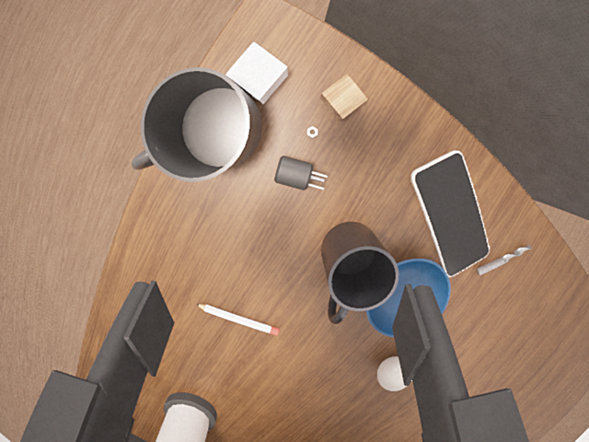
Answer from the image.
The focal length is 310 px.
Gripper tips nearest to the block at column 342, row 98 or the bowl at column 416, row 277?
The block.
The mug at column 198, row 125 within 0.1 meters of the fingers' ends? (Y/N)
N.
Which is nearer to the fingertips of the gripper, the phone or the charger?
The charger.
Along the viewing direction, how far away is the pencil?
0.367 meters.
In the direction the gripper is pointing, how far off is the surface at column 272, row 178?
0.229 meters.
